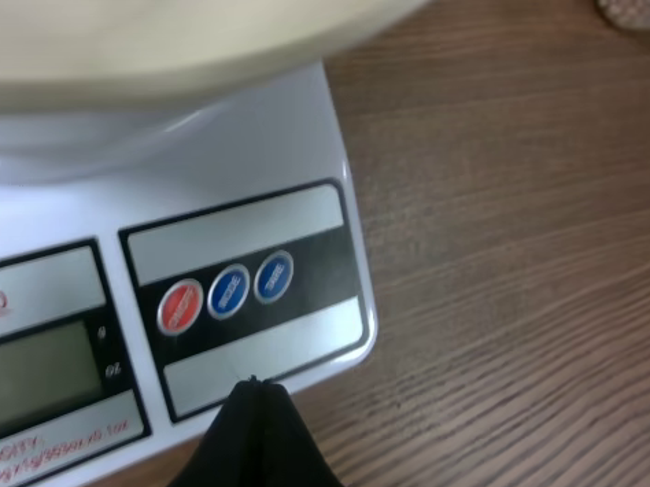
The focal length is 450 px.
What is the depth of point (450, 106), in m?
0.184
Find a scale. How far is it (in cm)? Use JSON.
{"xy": [59, 309], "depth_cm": 10.7}
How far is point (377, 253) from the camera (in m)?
0.166
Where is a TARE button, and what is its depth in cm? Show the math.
Pixel: (229, 288)
Edges: (216, 317), (242, 265)
Size in the image = √((242 - 216)² + (317 - 265)²) = 58 px
Actual size ≈ 1.6 cm
Distance from the camera = focal length · actual size / size in the image = 450 · 1.6 / 58 = 12.4 cm
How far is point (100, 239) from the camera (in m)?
0.110
